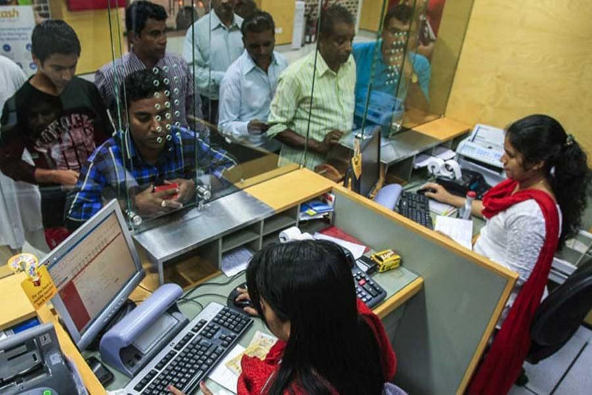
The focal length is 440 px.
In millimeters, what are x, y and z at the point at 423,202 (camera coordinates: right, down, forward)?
(662, 26, 2260)

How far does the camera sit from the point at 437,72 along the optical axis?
2.87 m

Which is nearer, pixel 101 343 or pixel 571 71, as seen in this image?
pixel 101 343

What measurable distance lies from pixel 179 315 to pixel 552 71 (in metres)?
2.39

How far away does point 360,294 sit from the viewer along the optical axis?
1551 millimetres

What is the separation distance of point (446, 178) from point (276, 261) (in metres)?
1.78

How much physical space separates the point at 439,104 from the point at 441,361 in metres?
1.82

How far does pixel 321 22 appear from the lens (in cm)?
209

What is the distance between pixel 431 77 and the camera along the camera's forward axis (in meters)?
2.87

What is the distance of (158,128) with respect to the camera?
1487 millimetres

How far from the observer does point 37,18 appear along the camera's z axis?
1.70 metres

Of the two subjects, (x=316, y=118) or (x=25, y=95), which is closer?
(x=25, y=95)

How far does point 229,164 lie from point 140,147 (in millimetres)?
433

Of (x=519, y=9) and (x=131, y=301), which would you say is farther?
(x=519, y=9)

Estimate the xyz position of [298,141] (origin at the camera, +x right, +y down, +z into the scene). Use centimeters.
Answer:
(1, -27, 215)

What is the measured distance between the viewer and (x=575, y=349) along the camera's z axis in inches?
94.2

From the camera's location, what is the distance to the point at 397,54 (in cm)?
249

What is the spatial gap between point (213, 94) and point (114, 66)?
2.62 feet

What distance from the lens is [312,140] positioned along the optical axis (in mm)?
2203

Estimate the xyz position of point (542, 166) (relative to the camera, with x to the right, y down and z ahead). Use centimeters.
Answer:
(98, -12, 173)

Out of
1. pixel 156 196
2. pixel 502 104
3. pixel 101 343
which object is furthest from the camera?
pixel 502 104

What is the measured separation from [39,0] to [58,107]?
0.44m

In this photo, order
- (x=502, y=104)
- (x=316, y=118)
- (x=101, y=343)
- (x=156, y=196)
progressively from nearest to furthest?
1. (x=101, y=343)
2. (x=156, y=196)
3. (x=316, y=118)
4. (x=502, y=104)
